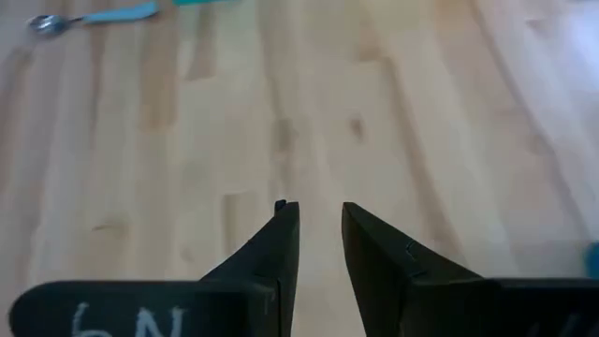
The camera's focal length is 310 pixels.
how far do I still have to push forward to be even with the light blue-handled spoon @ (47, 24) About 11.9 inches.
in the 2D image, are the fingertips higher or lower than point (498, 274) Higher.
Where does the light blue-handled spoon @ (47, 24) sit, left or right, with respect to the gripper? Left.
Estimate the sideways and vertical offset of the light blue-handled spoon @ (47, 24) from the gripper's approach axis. 12.3 inches to the left and 3.4 inches up.
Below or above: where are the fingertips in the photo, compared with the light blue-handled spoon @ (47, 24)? Below.
